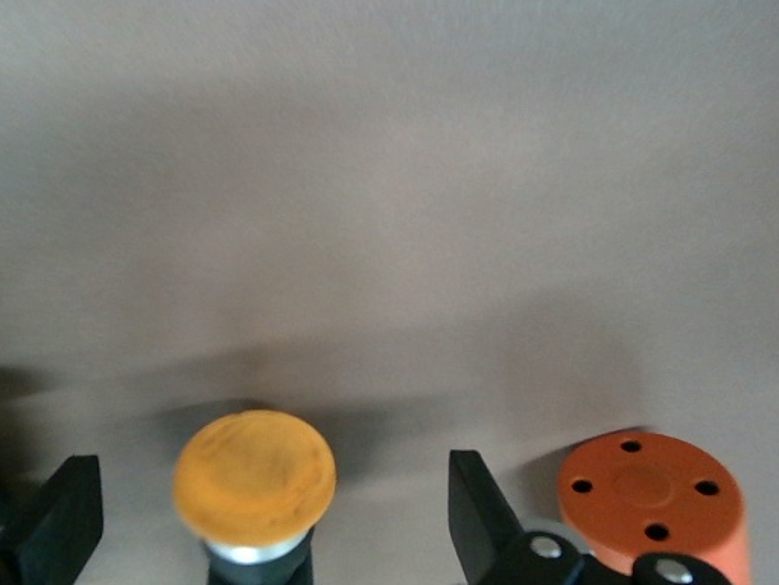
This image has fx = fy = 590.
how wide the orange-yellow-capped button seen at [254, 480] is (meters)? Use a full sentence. Measured across, the orange-yellow-capped button seen at [254, 480] comes to 0.039 m.
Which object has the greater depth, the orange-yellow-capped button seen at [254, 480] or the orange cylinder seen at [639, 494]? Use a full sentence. Of the orange-yellow-capped button seen at [254, 480] and the orange cylinder seen at [639, 494], the one sitting further away is the orange cylinder.
